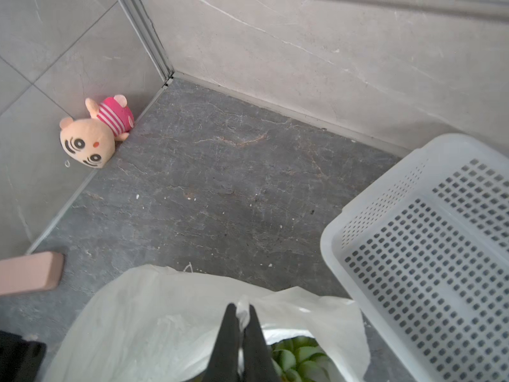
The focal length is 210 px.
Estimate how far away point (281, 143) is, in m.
0.47
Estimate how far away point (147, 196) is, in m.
0.49
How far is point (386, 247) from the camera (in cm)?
34.8
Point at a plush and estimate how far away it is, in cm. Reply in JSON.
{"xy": [88, 137], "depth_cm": 49.8}
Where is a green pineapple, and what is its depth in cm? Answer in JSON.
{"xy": [298, 365], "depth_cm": 25.0}
